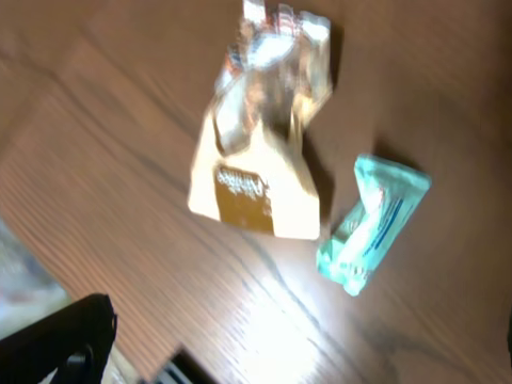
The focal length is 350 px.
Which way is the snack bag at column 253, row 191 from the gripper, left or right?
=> left
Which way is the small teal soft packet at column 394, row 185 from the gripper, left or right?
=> right
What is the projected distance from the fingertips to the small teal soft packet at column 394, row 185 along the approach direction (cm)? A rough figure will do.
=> 20 cm
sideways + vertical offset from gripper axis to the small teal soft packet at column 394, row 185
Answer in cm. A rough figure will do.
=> right: 10 cm / down: 6 cm
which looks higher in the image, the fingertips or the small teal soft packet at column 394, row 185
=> the small teal soft packet at column 394, row 185
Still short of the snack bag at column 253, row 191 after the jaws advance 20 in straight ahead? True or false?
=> false
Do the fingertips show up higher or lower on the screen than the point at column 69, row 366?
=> higher
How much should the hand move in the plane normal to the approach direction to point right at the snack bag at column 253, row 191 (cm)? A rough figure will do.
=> left: 2 cm / down: 7 cm
